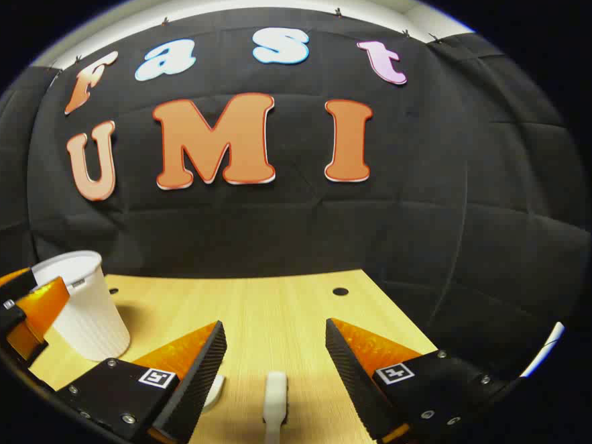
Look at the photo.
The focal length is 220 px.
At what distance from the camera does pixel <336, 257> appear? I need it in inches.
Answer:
27.7 inches
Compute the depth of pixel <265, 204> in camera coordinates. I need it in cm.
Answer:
59.0 centimetres
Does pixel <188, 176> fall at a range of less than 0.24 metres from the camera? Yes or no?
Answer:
no
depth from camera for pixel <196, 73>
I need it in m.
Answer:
0.414 metres
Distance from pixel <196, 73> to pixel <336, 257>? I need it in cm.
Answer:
78.7 centimetres
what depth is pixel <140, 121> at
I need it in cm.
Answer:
41.5 centimetres
